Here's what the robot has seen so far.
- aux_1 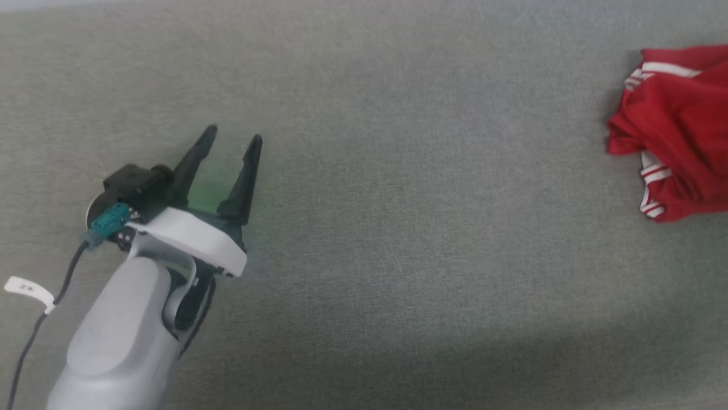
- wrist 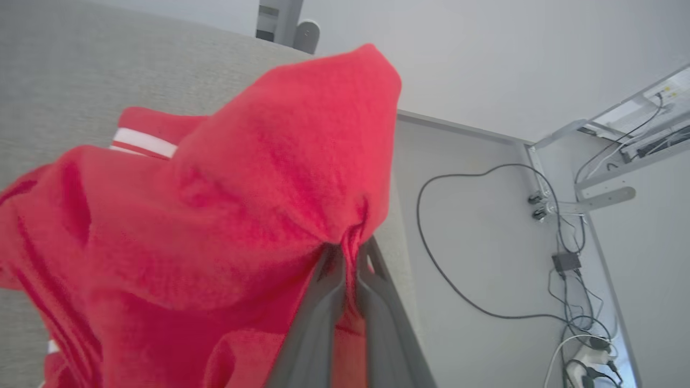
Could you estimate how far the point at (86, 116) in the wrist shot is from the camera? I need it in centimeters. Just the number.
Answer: 20.6
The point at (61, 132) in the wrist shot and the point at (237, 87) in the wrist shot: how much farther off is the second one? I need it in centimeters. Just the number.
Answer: 8.8
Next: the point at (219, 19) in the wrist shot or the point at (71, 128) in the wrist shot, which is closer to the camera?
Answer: point at (71, 128) in the wrist shot
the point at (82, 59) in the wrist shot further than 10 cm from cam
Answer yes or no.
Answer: yes
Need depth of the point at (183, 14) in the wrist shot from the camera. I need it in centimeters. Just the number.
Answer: 41.2
